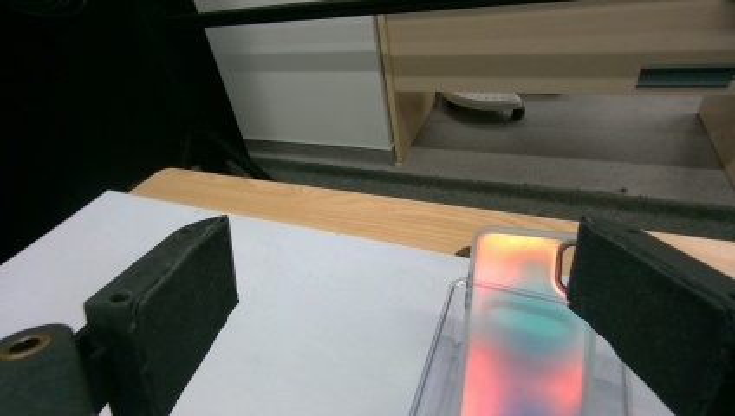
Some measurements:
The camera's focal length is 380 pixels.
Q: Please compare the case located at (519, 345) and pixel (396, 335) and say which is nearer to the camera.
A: The case located at (519, 345)
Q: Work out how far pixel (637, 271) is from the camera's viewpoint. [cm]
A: Around 7.5 centimeters
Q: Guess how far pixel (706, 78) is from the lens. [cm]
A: Around 104.2 centimeters
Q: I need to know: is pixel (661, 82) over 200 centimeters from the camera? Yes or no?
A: No
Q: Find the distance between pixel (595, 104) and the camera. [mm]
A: Around 1781 millimeters
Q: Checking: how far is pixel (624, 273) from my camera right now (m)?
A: Around 0.079 meters
